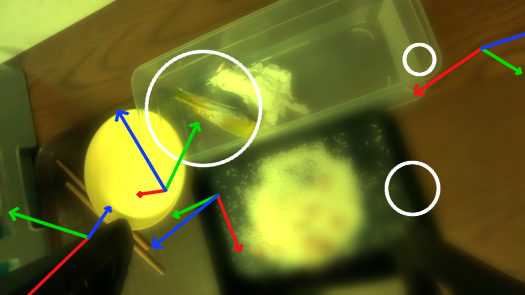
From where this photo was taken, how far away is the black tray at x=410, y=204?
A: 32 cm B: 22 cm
A: 32 cm
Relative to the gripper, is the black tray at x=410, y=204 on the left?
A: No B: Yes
A: No
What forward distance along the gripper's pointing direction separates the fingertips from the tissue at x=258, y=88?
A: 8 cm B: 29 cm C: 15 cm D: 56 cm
B: 29 cm
